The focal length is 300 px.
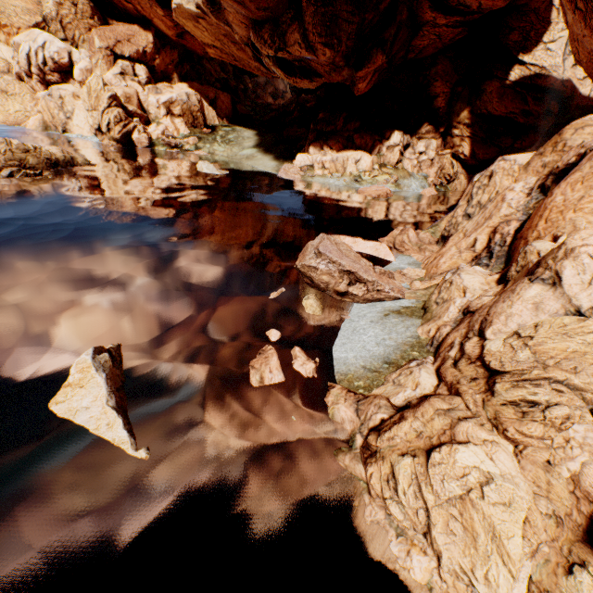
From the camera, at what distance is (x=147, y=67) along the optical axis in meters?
51.4

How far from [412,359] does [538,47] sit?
161 feet

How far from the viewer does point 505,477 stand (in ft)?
18.0

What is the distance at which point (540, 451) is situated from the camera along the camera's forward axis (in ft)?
18.5

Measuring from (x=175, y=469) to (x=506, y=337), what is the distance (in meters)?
8.50

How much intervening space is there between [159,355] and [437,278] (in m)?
12.3

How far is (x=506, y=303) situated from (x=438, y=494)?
4.80 meters

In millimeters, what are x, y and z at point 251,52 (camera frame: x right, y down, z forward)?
(-5731, -31136, 37812)

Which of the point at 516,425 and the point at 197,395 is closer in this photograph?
the point at 516,425

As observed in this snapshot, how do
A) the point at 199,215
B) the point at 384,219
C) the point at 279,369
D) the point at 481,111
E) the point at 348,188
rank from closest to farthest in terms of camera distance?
the point at 279,369, the point at 199,215, the point at 384,219, the point at 348,188, the point at 481,111

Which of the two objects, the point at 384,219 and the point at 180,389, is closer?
the point at 180,389

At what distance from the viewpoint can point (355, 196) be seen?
3334 centimetres

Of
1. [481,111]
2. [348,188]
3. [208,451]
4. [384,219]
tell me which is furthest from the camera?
[481,111]

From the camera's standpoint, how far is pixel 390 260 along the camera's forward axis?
18.9 m

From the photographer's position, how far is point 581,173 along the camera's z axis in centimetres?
945

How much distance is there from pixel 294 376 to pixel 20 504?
6833mm

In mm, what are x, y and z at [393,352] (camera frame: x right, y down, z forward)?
(3444, 1994, 10547)

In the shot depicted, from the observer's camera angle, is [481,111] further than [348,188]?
Yes

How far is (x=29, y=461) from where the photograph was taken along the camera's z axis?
671 cm

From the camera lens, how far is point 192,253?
651 inches

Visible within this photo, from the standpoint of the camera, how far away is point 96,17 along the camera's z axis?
163 ft

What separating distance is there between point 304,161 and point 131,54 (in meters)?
34.9

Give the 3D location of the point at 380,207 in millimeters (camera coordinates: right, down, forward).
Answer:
(8679, -9254, 30688)
